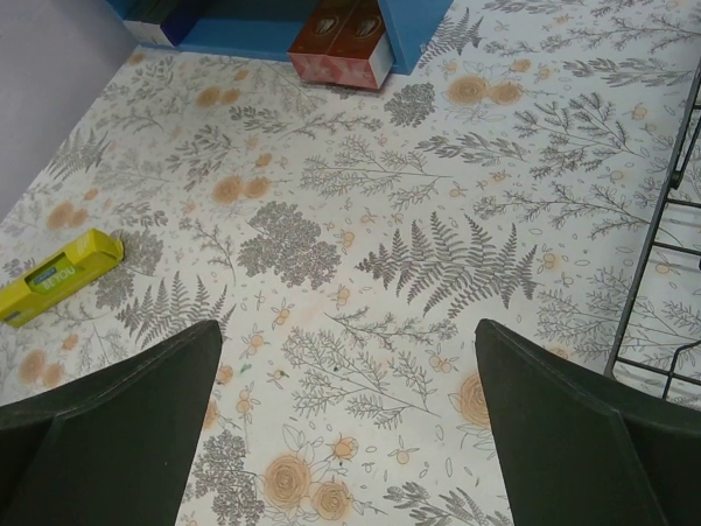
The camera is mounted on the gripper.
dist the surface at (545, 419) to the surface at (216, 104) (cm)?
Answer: 62.2 cm.
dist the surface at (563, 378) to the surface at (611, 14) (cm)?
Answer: 50.5 cm.
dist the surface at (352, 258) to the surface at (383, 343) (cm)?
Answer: 9.1 cm.
